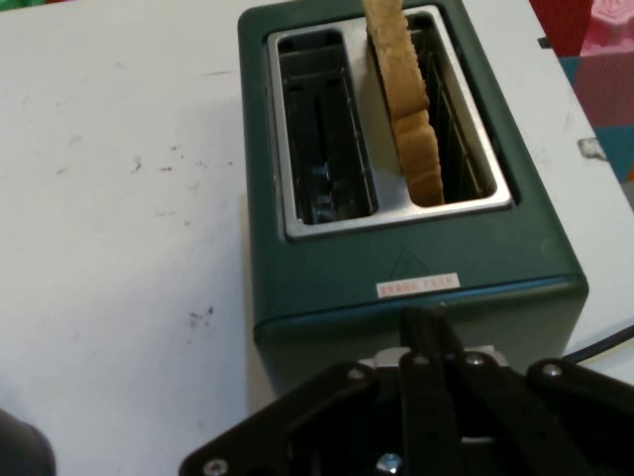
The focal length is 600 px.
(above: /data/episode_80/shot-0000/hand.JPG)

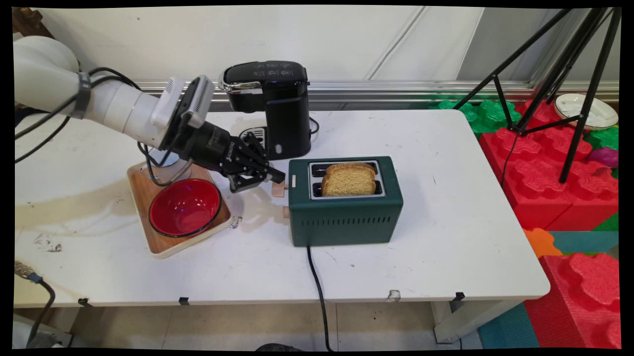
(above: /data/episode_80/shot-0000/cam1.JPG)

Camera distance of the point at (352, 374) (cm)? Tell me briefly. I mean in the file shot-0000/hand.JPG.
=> Close to 13.6 centimetres.
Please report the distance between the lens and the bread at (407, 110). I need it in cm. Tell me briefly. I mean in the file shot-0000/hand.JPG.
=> It's roughly 24.7 centimetres from the lens.
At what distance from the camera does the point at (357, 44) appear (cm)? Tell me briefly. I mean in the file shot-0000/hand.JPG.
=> Close to 32.1 centimetres.
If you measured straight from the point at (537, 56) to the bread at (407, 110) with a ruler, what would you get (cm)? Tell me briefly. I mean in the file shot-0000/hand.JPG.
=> They're about 35.5 centimetres apart.
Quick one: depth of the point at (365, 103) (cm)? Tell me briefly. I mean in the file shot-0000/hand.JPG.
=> I'd say 29.4 centimetres.
